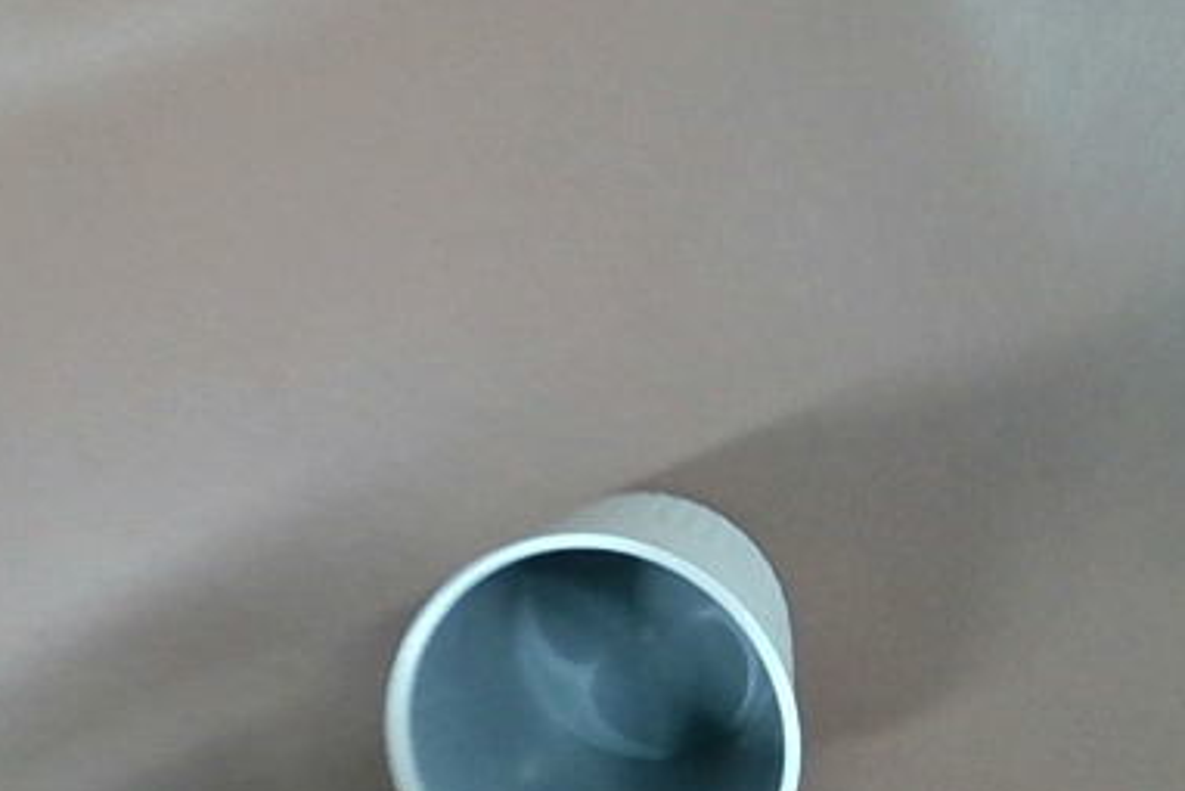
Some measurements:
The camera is 327 millimetres above the work surface.
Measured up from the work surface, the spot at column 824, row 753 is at 0 millimetres.
